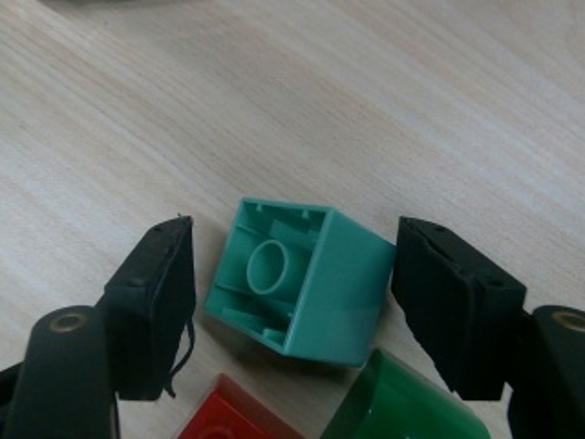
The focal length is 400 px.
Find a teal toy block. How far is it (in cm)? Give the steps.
Position in the image: (306, 266)
Opposite edges: (224, 253), (380, 305)
Size in pixels = √((380 − 224)² + (305 − 253)²) = 164 px
True size ≈ 3.7 cm
Distance from the camera = focal length × true size / size in pixels = 400 × 3.7 / 164 = 9.0 cm
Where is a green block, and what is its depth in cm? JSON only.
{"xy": [393, 406], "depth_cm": 9.1}
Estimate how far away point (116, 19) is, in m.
0.124
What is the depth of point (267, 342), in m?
0.077
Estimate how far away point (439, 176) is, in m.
0.117
